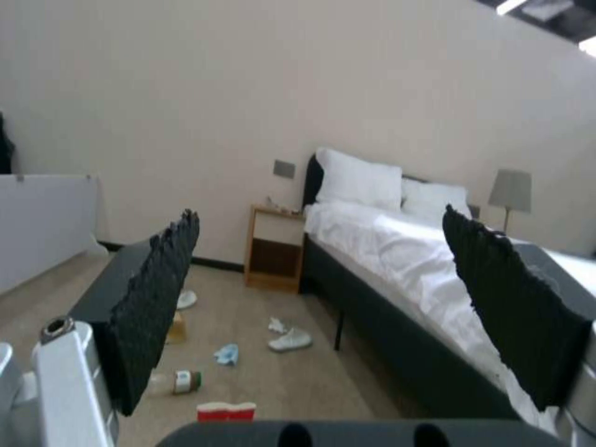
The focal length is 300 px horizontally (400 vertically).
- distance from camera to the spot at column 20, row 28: 2.02 meters.
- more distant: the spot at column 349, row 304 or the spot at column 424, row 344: The spot at column 349, row 304.
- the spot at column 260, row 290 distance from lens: 2.18 meters.
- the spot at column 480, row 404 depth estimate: 0.77 meters.
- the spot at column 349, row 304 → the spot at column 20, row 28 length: 2.52 meters.
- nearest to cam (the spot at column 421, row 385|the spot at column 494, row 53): The spot at column 421, row 385.
